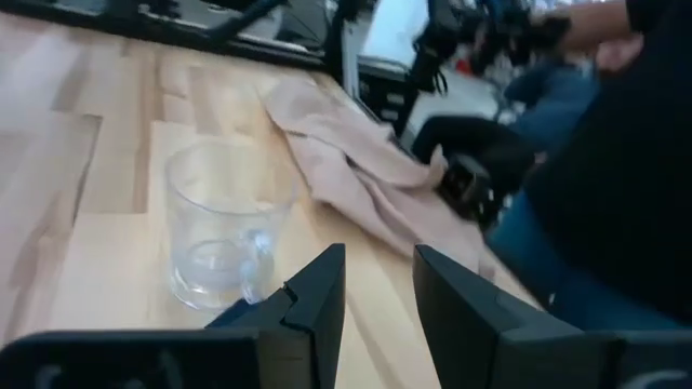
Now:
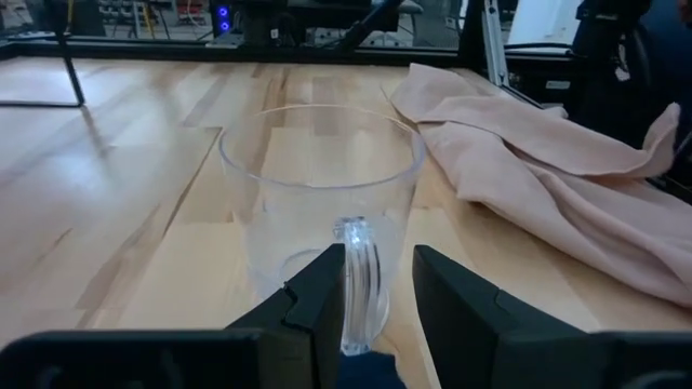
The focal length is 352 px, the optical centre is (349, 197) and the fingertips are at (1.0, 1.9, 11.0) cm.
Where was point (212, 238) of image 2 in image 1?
[121, 226]
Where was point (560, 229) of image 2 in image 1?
[374, 223]
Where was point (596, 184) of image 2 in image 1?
[398, 191]
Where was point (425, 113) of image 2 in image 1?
[292, 125]
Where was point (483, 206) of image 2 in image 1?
[329, 206]
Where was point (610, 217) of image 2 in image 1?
[401, 216]
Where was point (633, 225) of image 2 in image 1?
[411, 220]
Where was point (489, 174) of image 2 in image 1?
[334, 183]
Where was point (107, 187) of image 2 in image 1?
out of view
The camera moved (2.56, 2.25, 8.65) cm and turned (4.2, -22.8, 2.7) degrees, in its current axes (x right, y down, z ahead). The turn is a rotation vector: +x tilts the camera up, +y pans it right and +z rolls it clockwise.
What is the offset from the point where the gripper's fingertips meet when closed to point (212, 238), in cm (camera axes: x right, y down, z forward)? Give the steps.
In image 1: (121, 226)
Lens distortion: small
Without the rotation = (121, 226) rotated by (-4.2, 22.8, -2.7) degrees = (287, 252)
Shift in x = 287 - 212 = 75 px
Pixels from centre = 287 - 349 = -62 px
Depth = (focal length * move right - pixels from centre * move ahead) / shift = (352 * 2.56 - (-62) * 8.65) / 75 = (901.12 - (-536.3)) / 75 = 1437.42 / 75 = 19.2 cm
Right of the camera = (x - centre x) * depth / focal length = (212 - 349) * 19.2 / 352 = -7.5 cm
Down from the camera = (y - centre y) * depth / focal length = (238 - 197) * 19.2 / 352 = 2.2 cm
Offset = (right, down, depth) - fingertips = (-7.5, 2.2, 19.2) - (1.0, 1.9, 11.0) = (-8.5, 0.3, 8.2) cm
Is that point where the fingertips would close? no
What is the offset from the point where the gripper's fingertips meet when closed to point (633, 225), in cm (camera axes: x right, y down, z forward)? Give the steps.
In image 1: (411, 220)
Lens distortion: small
Without the rotation = (411, 220) rotated by (-4.2, 22.8, -2.7) degrees = (579, 245)
Shift in x = 579 - 633 = -54 px
Pixels from centre = 579 - 349 = 230 px
Depth = (focal length * move right - pixels from centre * move ahead) / shift = (352 * 2.56 - 230 * 8.65) / (-54) = (901.12 - 1989.5) / (-54) = -1088.38 / (-54) = 20.2 cm
Right of the camera ~ 16.6 cm
Down from the camera ~ 1.6 cm
Offset = (right, down, depth) - fingertips = (16.6, 1.6, 20.2) - (1.0, 1.9, 11.0) = (15.6, -0.3, 9.2) cm
Is that point where the fingertips would close? no
